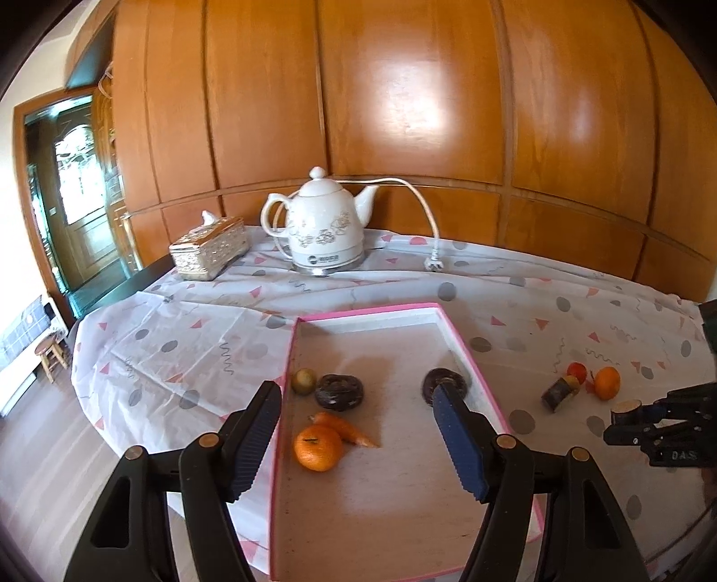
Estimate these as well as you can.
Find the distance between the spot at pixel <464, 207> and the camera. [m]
~0.507 meters
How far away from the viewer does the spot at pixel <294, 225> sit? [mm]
~478 millimeters
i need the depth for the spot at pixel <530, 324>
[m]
~0.352 meters
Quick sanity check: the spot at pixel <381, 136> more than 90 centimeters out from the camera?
no
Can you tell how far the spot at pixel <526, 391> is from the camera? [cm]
~25.2 centimeters
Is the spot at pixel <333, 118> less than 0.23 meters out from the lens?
no
